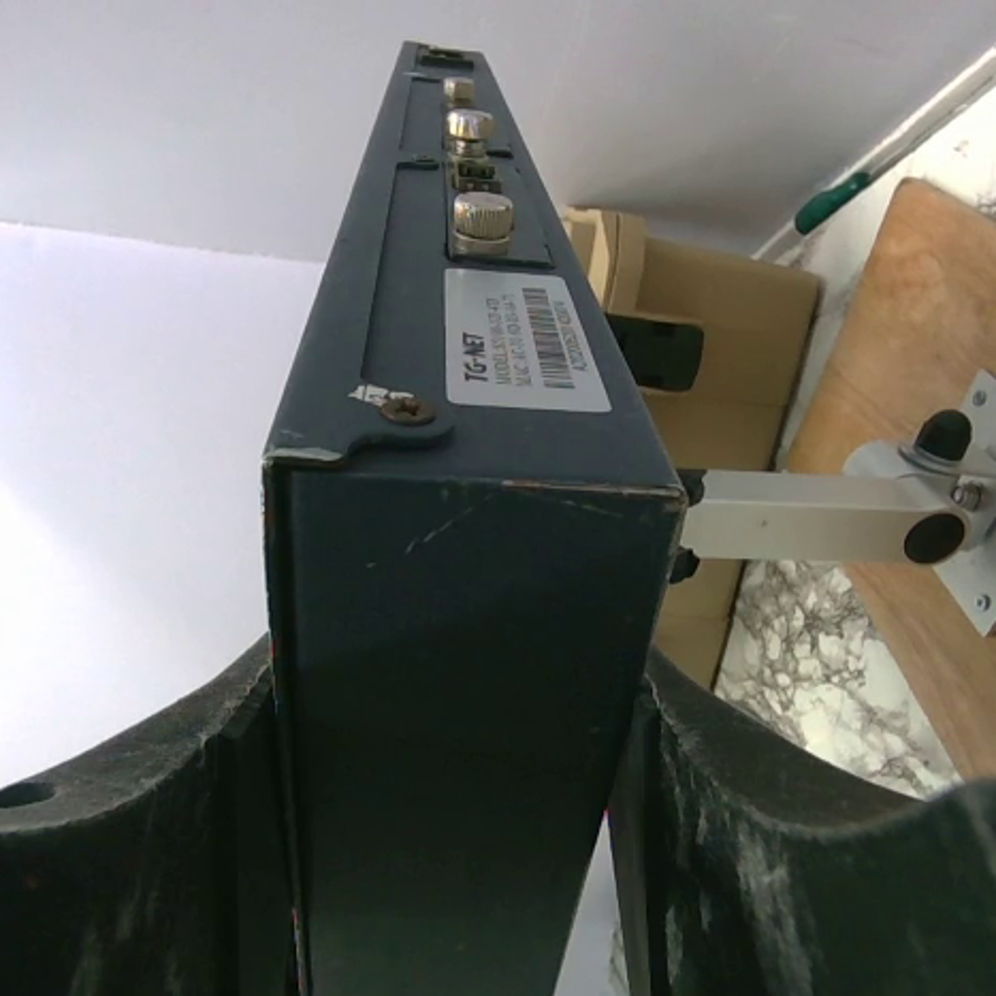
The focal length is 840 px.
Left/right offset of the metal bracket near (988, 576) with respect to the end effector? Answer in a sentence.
Measured sideways from the fingers, the position of the metal bracket near (988, 576) is 24.5 centimeters right.
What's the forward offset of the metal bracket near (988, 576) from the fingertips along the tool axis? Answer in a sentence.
The along-axis distance from the fingertips to the metal bracket near (988, 576) works out to 15.8 centimeters.
